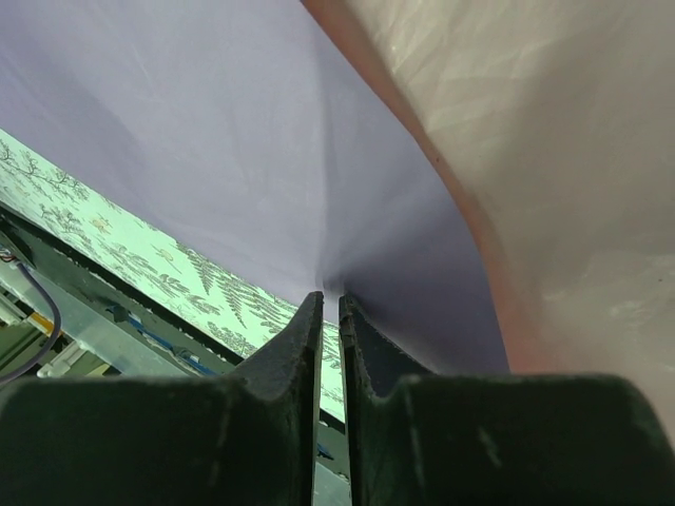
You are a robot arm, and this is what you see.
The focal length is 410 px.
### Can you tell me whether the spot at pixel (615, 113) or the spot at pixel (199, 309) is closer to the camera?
The spot at pixel (615, 113)

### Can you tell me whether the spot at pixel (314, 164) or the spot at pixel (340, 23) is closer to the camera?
The spot at pixel (340, 23)

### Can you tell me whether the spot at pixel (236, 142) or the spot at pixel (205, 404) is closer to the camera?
The spot at pixel (205, 404)

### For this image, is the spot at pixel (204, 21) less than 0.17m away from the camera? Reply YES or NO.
YES

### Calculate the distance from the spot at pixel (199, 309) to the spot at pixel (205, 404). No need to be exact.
0.24m

